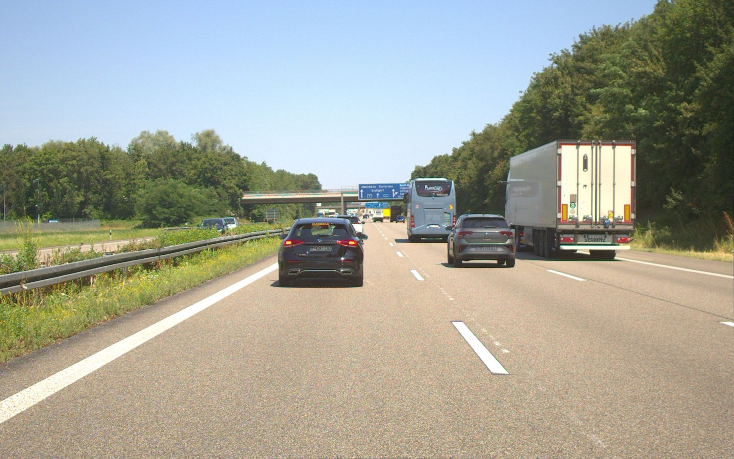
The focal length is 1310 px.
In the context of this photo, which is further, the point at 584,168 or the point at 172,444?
the point at 584,168

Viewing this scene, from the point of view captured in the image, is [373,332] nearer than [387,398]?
No

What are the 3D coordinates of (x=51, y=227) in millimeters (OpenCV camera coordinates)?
(-5145, 32, 21491)

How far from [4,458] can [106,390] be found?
3198 millimetres

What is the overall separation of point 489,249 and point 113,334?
20504mm

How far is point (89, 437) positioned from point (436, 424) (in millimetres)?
2537

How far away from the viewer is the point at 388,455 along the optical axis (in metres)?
8.40

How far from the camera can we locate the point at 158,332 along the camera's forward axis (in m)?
17.1

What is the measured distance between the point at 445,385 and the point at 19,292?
9.01 meters

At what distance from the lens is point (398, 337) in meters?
16.6

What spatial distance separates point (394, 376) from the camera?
12.5m

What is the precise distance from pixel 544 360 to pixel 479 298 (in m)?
10.7

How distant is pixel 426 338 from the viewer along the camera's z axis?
16612mm

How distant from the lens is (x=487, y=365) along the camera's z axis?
13.6 meters

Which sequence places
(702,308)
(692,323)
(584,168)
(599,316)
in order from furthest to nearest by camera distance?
(584,168) > (702,308) > (599,316) > (692,323)

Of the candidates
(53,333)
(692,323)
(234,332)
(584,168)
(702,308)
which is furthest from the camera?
(584,168)

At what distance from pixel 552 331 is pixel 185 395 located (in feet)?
25.1

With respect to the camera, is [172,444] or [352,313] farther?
[352,313]

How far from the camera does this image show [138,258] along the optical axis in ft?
93.5

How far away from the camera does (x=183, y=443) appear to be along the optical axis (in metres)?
8.88

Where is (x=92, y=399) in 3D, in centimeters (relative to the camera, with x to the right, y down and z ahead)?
(-227, 144, 1094)

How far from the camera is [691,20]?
225 feet

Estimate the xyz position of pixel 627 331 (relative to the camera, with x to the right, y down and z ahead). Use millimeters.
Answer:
(3540, 1425, 17600)
